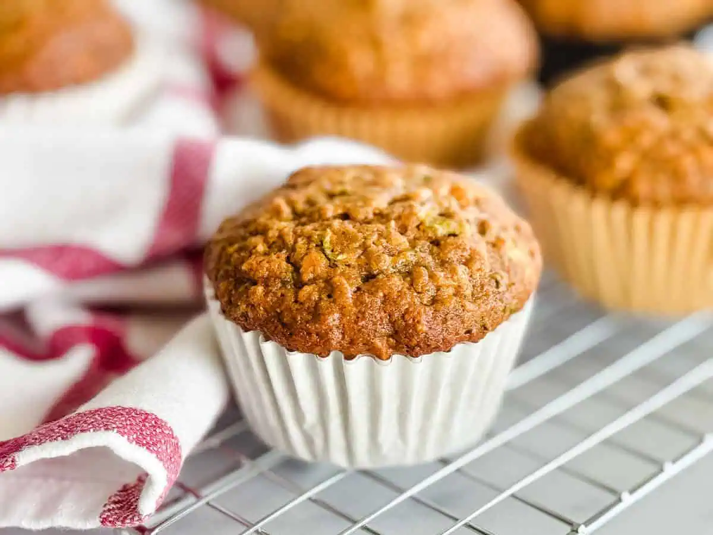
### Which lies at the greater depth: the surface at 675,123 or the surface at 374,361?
The surface at 675,123.

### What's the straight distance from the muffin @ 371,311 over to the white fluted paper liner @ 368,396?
About 2.0 centimeters.

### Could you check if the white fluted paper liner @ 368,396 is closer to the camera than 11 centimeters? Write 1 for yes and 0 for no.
0

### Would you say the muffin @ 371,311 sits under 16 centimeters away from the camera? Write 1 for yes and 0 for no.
0

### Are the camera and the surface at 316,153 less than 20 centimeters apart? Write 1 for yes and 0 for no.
0

